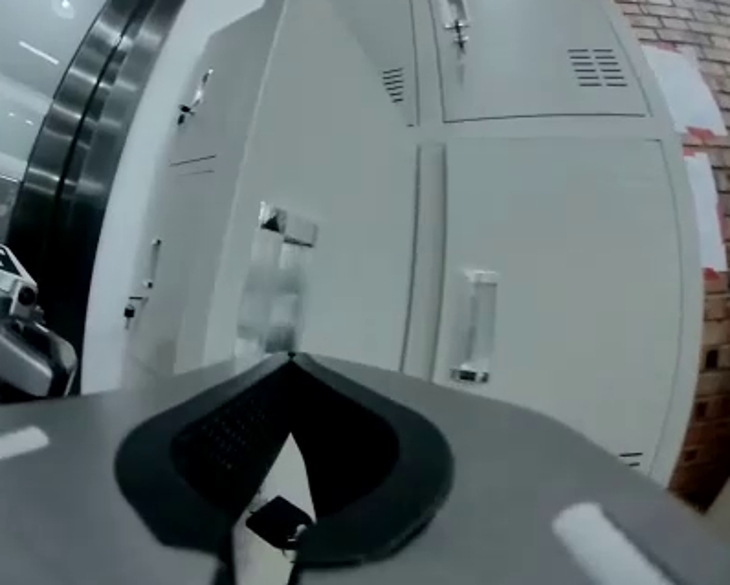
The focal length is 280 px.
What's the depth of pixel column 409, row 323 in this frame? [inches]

around 12.3 inches

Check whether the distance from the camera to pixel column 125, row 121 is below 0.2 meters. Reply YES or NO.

NO

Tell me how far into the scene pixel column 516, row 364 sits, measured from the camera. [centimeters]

around 27.2 centimeters

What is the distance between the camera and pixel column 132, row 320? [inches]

around 19.8 inches

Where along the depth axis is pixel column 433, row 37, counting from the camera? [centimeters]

around 29.8 centimeters

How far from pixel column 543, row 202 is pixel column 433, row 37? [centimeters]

around 28.3 centimeters

